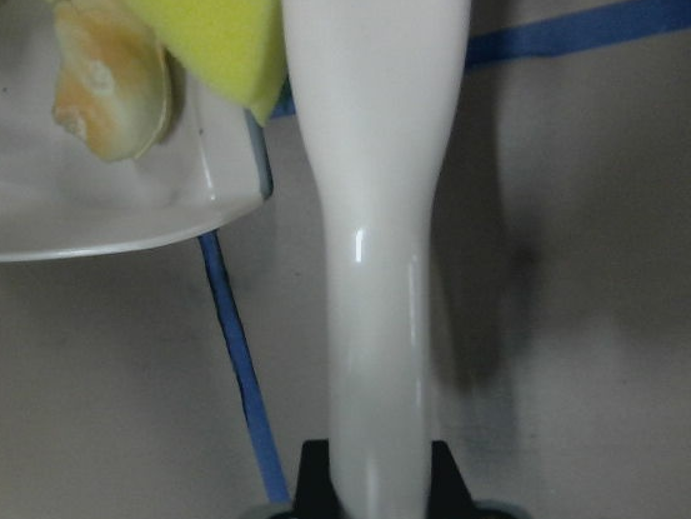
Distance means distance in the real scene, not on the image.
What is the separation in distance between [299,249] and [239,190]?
2.8 centimetres

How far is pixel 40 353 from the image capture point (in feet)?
0.825

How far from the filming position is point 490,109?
0.547 feet

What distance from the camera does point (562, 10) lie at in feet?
0.505

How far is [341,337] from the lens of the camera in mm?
128

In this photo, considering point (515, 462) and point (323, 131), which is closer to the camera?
point (323, 131)

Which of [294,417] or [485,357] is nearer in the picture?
[485,357]

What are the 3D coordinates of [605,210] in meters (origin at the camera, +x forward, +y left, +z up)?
(0.166, -0.074, 0.014)

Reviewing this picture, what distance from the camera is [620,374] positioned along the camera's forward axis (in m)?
0.179

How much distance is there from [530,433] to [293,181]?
11.5 cm

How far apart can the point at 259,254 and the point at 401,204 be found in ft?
0.295

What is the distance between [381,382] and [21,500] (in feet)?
0.844

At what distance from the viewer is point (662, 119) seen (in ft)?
0.509

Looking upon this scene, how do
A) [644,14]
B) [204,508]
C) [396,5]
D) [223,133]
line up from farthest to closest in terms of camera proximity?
[204,508], [223,133], [644,14], [396,5]

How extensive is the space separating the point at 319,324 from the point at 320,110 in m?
0.097

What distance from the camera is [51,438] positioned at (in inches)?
10.51

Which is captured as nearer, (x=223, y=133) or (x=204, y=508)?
(x=223, y=133)

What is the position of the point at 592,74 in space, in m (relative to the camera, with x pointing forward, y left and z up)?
(0.156, -0.066, 0.049)

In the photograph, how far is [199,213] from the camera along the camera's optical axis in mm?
194

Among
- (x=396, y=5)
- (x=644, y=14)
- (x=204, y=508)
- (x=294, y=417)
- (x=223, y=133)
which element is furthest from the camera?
(x=204, y=508)

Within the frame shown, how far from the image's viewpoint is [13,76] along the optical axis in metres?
0.206

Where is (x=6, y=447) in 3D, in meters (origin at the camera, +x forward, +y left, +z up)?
(0.279, 0.167, -0.092)
